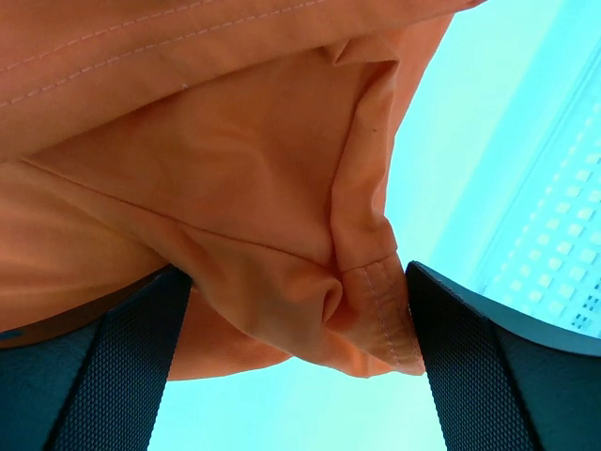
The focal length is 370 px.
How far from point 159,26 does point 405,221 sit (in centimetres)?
14.5

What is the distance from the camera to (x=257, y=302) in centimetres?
12.0

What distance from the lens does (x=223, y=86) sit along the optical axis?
10.9 centimetres

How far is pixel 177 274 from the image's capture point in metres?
0.13

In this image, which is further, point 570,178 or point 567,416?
point 570,178

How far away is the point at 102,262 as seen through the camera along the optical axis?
118 millimetres

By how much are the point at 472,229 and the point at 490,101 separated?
74 mm

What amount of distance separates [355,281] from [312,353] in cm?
2.9

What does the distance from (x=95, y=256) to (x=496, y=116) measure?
202 mm

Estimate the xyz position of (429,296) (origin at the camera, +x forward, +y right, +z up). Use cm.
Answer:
(12.2, 4.3, -2.4)

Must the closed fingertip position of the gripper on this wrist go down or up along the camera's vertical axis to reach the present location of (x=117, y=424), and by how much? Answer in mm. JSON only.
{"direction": "down", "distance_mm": 33}

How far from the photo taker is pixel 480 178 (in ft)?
0.68

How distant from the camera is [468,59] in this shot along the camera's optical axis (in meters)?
0.18

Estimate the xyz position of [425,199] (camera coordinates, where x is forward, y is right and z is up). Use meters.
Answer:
(0.196, 0.066, 0.014)

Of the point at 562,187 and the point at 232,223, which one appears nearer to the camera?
the point at 232,223

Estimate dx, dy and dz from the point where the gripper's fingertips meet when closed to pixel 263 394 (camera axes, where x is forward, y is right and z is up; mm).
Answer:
(44, -18, -71)

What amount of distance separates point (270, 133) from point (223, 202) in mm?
27

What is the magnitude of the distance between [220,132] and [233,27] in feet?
0.10

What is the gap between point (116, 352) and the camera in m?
0.09

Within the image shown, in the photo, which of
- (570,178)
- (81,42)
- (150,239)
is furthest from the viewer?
(570,178)

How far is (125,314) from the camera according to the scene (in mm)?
96

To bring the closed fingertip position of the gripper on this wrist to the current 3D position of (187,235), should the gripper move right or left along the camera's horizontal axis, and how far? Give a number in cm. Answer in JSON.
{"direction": "left", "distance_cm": 3.4}

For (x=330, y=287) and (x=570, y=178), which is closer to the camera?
(x=330, y=287)

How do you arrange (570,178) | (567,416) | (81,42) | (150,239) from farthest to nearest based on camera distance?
(570,178) → (150,239) → (81,42) → (567,416)

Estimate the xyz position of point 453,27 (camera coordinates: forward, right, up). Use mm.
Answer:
(167, 69, 90)

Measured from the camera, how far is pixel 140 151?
0.356ft

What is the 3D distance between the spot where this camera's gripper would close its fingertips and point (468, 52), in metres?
0.13
